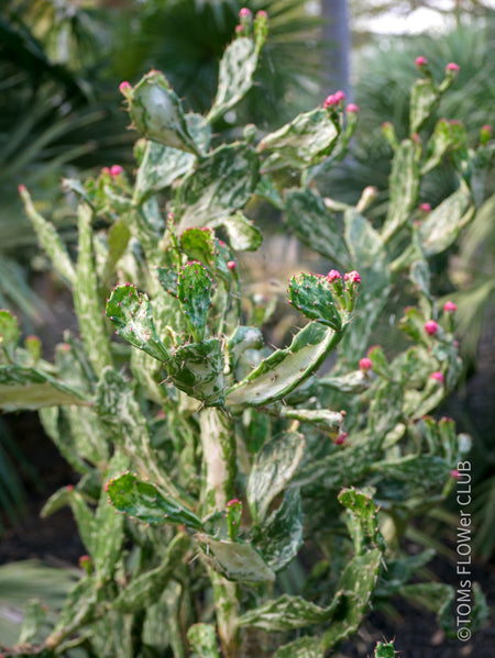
1. What's the physical length of the flat cactus segment seen at (89,296)?
A: 31.2 centimeters
B: 44.3 centimeters
C: 15.5 centimeters
D: 22.0 centimeters
D
2. What length does the young cactus pad seen at (286,367) have?
A: 7.2 centimeters
B: 13.9 centimeters
B
3. Can you tell how far the young cactus pad seen at (286,367) is from the camera?
A: 48.0 centimeters
B: 105.3 centimeters
B
4. Calculate the distance from the young cactus pad seen at (286,367) to the flat cactus segment seen at (89,296).
A: 158.9 centimeters
B: 39.0 centimeters
C: 19.3 centimeters
D: 78.7 centimeters
B
5. How far does the flat cactus segment seen at (89,296) lie from the point of view of this shot?
A: 134.4 centimeters
B: 66.9 centimeters
A
